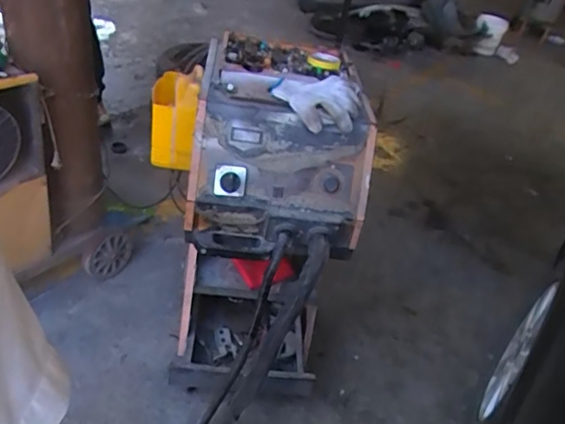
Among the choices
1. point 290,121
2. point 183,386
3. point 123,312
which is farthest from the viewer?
point 123,312

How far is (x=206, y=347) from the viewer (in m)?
1.496

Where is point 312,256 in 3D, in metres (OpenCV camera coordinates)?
(0.061, 0.092, 1.076)

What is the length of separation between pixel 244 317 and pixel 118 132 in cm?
125.0

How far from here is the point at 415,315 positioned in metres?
1.856

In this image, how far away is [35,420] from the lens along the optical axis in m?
0.288

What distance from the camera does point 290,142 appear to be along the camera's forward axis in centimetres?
104.5

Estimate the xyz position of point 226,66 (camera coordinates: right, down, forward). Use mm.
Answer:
(-118, -305, 1090)

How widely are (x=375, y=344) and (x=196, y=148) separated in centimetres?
95.1

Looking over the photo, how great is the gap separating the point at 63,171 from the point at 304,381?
0.923m

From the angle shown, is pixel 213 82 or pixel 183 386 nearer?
pixel 213 82

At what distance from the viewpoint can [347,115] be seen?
41.02 inches

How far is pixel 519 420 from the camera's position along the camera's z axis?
1.333 metres

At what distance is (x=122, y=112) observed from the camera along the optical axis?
8.313 ft

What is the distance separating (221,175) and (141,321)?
2.559 ft

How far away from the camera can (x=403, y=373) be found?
159.3 centimetres

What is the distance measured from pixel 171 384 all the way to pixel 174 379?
2.06 inches

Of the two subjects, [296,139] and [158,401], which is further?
[158,401]

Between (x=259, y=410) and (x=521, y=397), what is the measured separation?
689mm

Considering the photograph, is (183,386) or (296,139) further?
(183,386)

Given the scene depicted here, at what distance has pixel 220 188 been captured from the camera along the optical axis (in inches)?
41.11

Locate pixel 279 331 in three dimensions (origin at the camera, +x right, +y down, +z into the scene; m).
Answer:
(-0.008, 0.269, 1.172)

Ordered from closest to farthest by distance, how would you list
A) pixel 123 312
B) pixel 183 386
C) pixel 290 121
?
pixel 290 121
pixel 183 386
pixel 123 312
